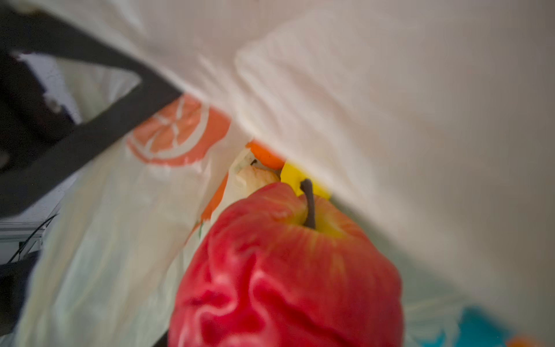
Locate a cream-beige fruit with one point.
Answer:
(255, 177)

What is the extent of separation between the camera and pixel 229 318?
0.057 meters

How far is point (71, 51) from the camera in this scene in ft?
0.190

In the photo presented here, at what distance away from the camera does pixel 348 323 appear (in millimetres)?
53

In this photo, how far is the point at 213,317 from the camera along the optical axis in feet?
0.192

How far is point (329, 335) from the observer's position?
0.053 metres

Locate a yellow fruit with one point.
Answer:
(295, 177)

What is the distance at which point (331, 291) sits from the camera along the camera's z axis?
0.056m

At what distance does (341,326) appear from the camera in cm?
5.3
